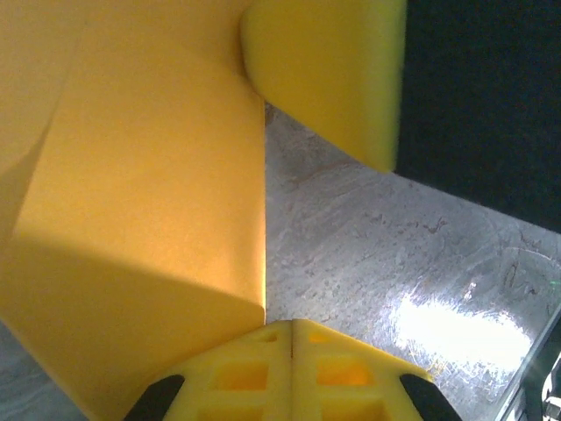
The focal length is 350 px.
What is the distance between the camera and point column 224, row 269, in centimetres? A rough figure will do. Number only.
8
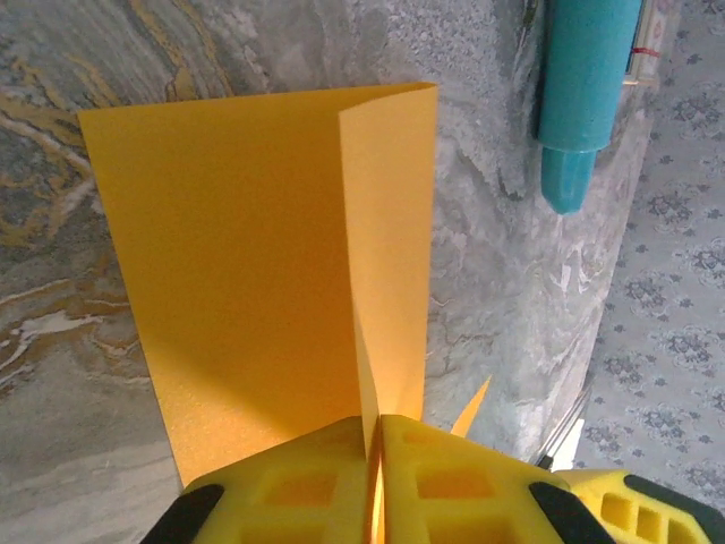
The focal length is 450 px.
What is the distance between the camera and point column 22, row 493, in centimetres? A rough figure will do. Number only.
8
